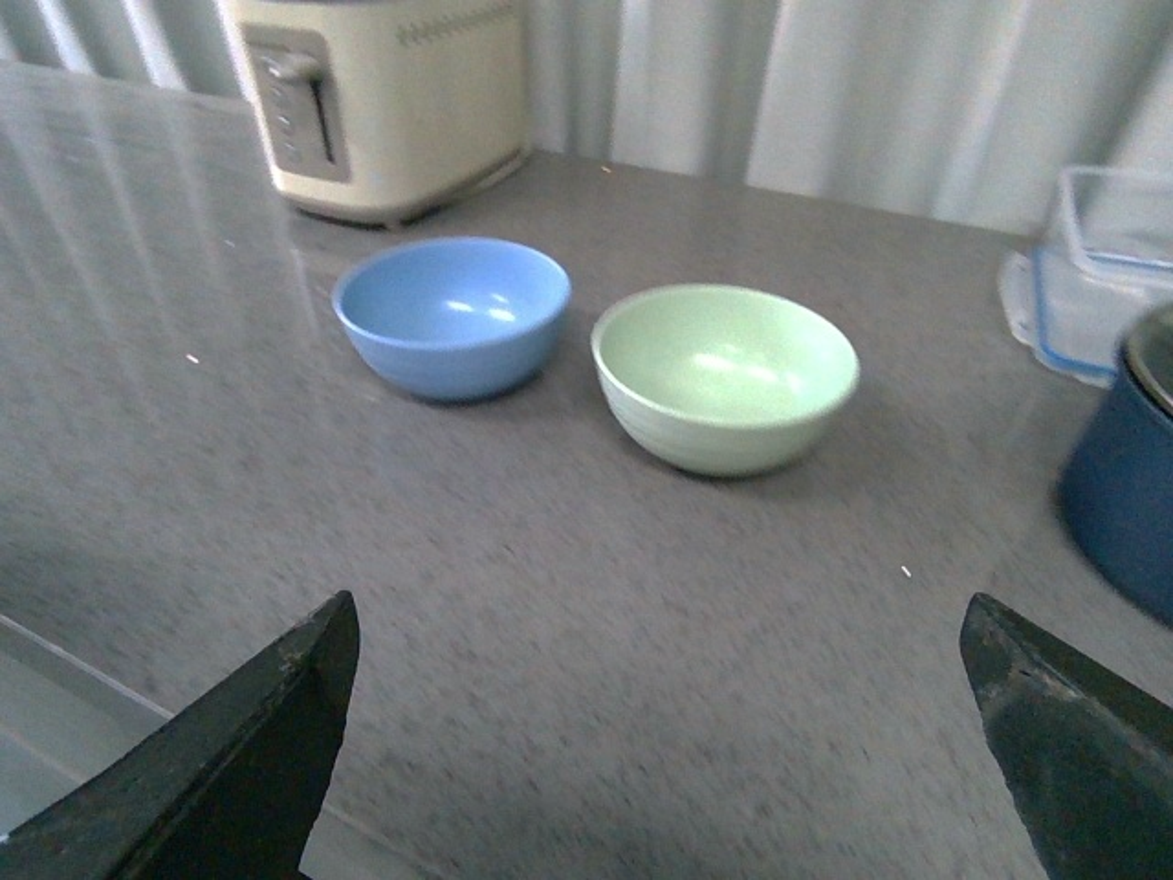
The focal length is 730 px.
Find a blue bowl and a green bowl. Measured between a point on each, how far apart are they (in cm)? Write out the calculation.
Blue bowl: at (453, 312), depth ≈ 48.1 cm
Green bowl: at (728, 376), depth ≈ 43.5 cm
Offset across the image ≈ 17.8 cm
Depth offset = 48.1 - 43.5 = 4.6 cm
Distance = √(offset across the image² + depth offset²) = √(17.8² + 4.6²) = 18.4 cm
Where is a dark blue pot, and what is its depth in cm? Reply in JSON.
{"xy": [1122, 461], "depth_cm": 31.7}
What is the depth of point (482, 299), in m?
0.484
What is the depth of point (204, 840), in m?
0.067
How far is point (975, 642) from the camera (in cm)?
9.7
